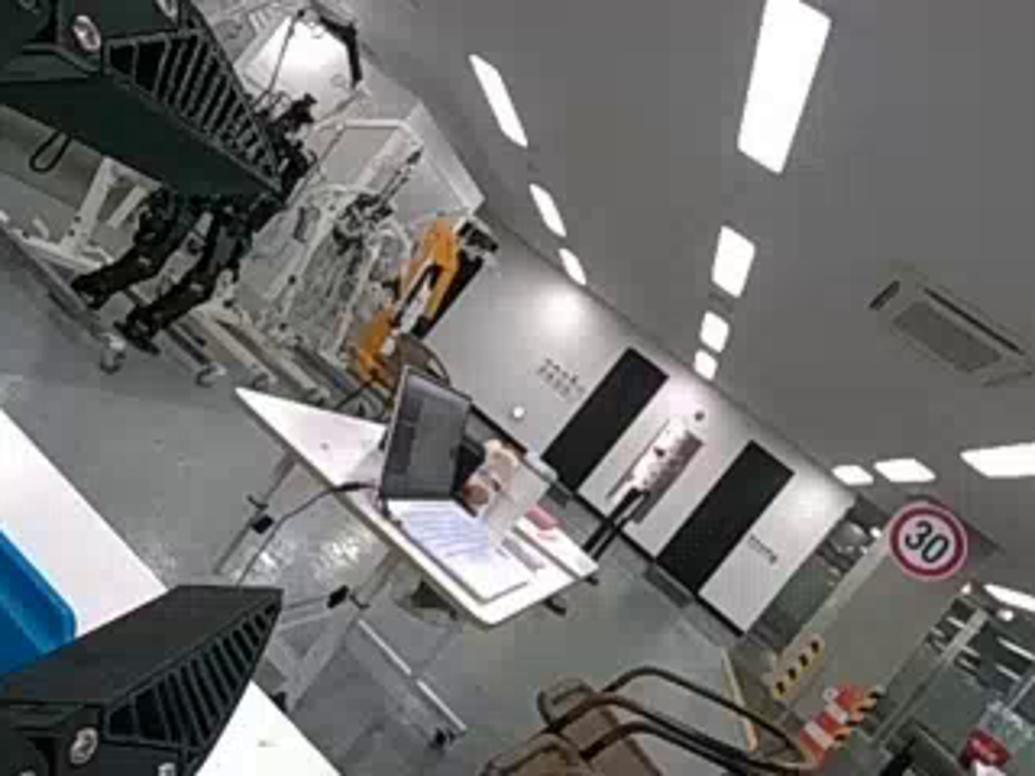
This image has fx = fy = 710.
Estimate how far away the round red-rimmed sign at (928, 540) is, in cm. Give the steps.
True size: about 45.8 cm
Opposite edges: (928, 506), (928, 580)
Size in the image = 580 - 506 = 74 px
Depth = focal length * true size / size in the image = 710 * 45.8 / 74 = 439.4 cm
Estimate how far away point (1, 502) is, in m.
0.430
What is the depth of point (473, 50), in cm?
517.9
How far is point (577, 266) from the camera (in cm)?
817.6
